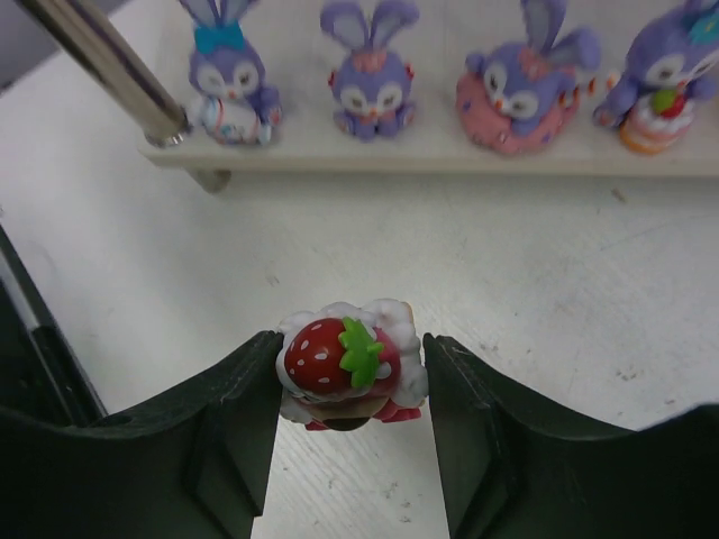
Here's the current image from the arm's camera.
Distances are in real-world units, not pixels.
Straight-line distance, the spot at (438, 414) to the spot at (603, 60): 225 millimeters.
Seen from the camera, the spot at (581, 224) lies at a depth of 281 millimeters.
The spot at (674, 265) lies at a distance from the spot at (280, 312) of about 248 millimeters.
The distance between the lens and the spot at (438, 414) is 115 millimeters.
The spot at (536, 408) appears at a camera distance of 80 millimeters.
